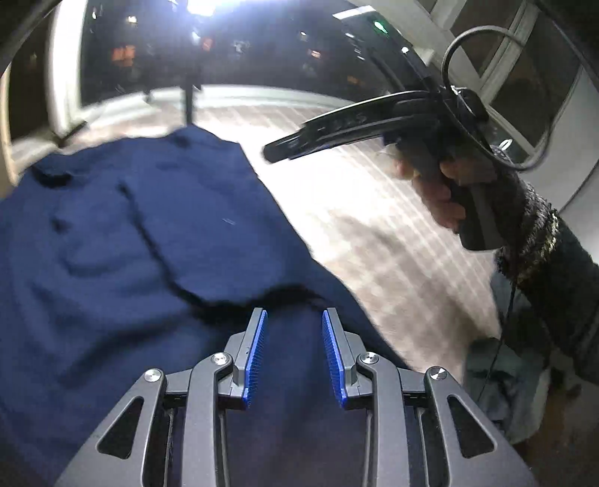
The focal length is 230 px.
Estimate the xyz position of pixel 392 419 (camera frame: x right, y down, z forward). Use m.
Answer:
(0.025, 0.044, 0.045)

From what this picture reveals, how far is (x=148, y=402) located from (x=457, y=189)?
21.2cm

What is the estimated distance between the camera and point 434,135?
0.407ft

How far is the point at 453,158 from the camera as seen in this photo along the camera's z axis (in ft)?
0.41

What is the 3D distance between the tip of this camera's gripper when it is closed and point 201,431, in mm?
94

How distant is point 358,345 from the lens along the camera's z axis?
0.08m

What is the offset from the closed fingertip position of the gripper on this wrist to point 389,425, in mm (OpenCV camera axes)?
(24, 10, -87)

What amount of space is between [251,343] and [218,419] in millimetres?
38

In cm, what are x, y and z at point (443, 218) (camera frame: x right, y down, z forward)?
(11.8, -2.6, 15.8)

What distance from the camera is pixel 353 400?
62 mm

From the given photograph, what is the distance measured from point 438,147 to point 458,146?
0.050ft

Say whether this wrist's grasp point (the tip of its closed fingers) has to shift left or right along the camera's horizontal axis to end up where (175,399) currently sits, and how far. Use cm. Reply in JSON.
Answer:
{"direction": "left", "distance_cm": 4.0}

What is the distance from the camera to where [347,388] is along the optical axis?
0.211 feet

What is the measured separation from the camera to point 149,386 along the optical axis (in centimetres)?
5.3

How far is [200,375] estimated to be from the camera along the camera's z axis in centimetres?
6.2

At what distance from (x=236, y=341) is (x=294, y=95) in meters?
0.62

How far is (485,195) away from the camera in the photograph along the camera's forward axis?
0.13 meters

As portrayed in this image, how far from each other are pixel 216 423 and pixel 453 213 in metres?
0.19

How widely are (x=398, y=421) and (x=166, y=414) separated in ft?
0.23

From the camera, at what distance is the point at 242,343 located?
8.4 cm

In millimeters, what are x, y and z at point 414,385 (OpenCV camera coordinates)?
(40, 46, 61)
